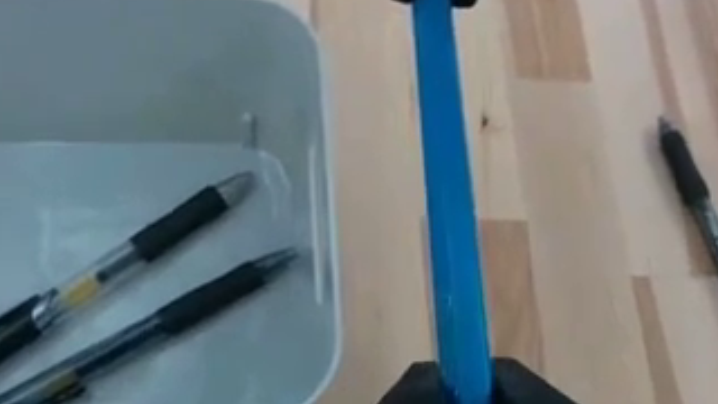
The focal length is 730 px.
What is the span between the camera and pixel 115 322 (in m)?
0.267

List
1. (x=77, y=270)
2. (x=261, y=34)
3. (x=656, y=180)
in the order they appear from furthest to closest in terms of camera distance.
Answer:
(x=656, y=180), (x=77, y=270), (x=261, y=34)

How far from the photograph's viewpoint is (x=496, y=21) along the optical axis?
1.180ft

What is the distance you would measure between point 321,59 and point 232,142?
85mm

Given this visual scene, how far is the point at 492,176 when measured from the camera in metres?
0.320

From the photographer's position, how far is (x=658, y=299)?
30.1cm

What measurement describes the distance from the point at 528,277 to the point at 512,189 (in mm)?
41

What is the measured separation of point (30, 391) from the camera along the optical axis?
0.806 ft

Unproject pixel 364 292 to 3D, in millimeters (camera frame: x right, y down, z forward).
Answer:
(3, 36, 288)

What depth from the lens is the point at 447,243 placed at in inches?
4.15

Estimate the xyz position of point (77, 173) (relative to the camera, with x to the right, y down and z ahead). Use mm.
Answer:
(-110, -10, 293)

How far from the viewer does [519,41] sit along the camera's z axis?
14.01 inches

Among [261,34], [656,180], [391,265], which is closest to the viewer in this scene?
[261,34]

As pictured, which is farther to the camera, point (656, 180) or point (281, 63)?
point (656, 180)

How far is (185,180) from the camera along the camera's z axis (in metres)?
0.297

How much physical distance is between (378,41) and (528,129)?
0.264ft

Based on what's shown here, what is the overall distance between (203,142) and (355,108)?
0.068m

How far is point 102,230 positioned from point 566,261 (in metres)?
0.188

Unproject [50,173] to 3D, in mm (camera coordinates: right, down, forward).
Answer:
(-120, -10, 292)

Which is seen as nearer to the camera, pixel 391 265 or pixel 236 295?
pixel 236 295

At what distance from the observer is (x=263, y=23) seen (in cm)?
25.0

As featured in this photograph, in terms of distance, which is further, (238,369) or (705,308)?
(705,308)

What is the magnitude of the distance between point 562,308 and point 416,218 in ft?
0.233
